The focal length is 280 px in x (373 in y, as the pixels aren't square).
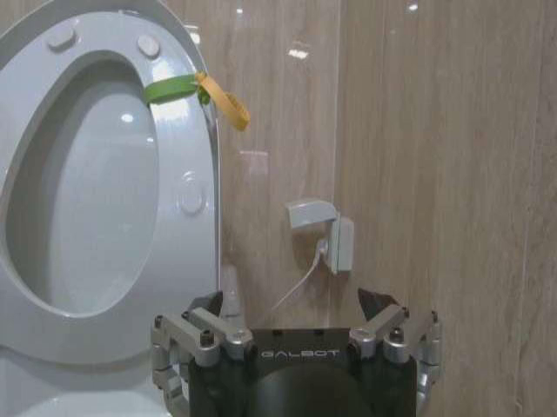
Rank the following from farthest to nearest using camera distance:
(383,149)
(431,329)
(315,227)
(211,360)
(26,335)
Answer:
(315,227) > (383,149) > (26,335) > (431,329) > (211,360)

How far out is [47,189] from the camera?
43.0 centimetres

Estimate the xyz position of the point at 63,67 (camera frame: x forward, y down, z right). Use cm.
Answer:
(42.5, -16.8, -33.8)

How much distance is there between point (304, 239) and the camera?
0.79 meters

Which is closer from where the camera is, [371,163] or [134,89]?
[134,89]

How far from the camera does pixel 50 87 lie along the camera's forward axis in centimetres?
41.6

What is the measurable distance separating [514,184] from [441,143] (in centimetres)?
11.5

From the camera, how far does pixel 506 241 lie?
0.28 m

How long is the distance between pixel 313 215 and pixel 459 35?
1.255ft

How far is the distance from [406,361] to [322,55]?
777mm

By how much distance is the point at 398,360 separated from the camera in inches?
4.54

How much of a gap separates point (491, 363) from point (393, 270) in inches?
7.71

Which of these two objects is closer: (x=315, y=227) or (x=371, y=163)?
(x=371, y=163)

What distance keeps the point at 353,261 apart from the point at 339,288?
98 millimetres

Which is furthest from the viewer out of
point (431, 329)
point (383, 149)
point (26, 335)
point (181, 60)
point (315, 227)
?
point (315, 227)

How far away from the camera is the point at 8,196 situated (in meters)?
0.38

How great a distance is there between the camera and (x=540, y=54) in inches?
9.99

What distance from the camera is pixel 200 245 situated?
1.258 ft

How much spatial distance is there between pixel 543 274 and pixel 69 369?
1.849 feet

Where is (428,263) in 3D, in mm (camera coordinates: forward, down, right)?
(392, 53, 204)

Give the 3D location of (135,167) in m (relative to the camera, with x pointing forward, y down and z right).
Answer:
(0.456, -0.056, -0.241)

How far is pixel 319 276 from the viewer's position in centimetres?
79.3

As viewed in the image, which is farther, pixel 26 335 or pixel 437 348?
pixel 26 335
